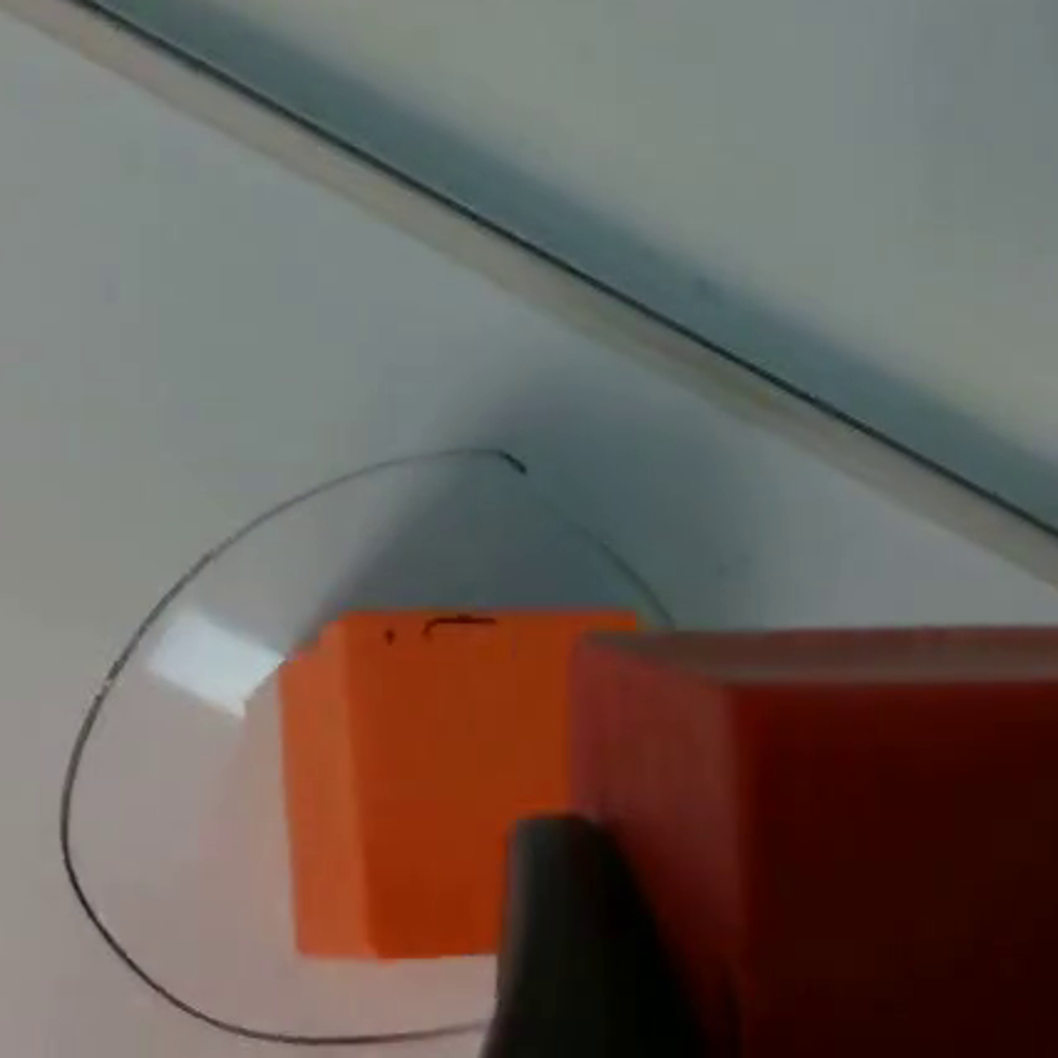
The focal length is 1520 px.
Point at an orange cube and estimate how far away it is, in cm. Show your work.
Pixel: (420, 716)
Opposite edges: (458, 614), (458, 954)
Apparent size = 954 - 614 = 340 px
Physical size ~ 4.9 cm
Distance from the camera = focal length * physical size / apparent size = 1520 * 4.9 / 340 = 21.9 cm
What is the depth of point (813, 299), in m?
0.330
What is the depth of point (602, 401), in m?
0.309
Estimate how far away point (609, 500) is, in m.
0.302
